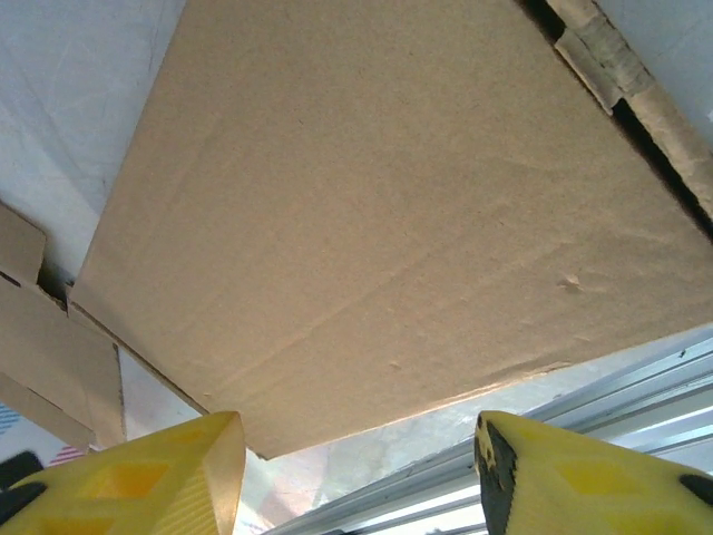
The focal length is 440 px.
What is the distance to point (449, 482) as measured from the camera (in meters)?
0.32

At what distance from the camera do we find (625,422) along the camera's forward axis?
221 millimetres

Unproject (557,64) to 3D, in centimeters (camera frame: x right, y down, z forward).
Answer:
(6.3, -6.2, 13.2)

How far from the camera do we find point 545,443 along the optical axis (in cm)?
7.4

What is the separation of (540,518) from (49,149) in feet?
1.03

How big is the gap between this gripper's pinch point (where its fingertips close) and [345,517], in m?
0.41

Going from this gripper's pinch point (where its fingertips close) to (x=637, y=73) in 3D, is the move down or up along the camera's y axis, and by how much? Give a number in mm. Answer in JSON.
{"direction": "up", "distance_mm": 95}

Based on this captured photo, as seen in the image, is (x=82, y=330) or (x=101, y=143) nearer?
(x=101, y=143)

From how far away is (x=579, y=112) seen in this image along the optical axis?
5.40 inches

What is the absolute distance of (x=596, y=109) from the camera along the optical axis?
0.14 m

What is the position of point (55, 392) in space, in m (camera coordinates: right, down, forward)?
(-0.382, 0.159, 0.558)

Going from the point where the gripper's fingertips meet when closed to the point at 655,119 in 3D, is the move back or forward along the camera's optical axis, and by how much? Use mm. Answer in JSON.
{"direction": "forward", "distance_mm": 42}

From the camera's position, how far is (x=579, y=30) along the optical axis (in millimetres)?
128

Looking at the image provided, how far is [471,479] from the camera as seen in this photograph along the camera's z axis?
0.30m

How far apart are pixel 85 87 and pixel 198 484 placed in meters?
0.23

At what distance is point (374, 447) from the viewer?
13.11 inches

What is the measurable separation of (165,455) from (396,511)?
35.8 cm

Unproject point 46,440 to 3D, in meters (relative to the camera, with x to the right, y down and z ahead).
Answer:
(-0.517, 0.291, 0.735)

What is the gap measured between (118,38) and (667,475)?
0.804ft

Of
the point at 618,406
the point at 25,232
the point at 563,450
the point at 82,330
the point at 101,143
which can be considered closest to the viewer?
the point at 563,450

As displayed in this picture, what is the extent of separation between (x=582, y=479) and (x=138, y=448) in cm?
7.4

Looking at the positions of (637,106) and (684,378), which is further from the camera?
(684,378)

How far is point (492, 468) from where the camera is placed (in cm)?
8.3

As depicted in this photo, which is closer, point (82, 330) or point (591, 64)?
point (591, 64)

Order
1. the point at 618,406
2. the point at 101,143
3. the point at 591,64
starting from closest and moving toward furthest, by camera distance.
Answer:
the point at 591,64 < the point at 618,406 < the point at 101,143

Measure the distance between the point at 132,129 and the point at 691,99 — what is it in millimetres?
241

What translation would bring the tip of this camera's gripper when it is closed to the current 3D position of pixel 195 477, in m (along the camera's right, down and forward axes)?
(-0.026, -0.002, -0.025)
